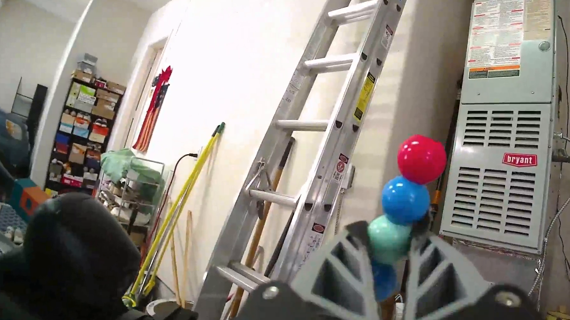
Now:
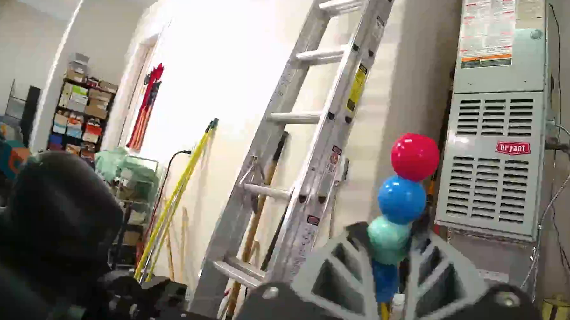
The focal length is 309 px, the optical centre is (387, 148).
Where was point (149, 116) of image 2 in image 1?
[156, 118]
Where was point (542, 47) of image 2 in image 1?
[550, 59]
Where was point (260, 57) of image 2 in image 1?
[269, 62]
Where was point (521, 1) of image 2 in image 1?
[530, 13]
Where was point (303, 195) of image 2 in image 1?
[309, 203]
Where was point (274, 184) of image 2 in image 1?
[280, 190]
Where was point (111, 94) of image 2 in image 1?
[119, 95]
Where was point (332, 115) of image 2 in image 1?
[339, 124]
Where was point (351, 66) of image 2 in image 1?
[359, 74]
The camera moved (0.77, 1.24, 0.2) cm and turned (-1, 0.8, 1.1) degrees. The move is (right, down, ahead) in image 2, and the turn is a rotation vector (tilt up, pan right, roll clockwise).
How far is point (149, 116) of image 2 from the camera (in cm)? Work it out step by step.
Same point in image 1: (156, 118)
Lens distortion: too large to triangulate
Estimated depth ≈ 269.7 cm
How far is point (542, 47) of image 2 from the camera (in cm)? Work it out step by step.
Same point in image 1: (550, 59)
Lens distortion: too large to triangulate
Estimated depth ≈ 108.1 cm
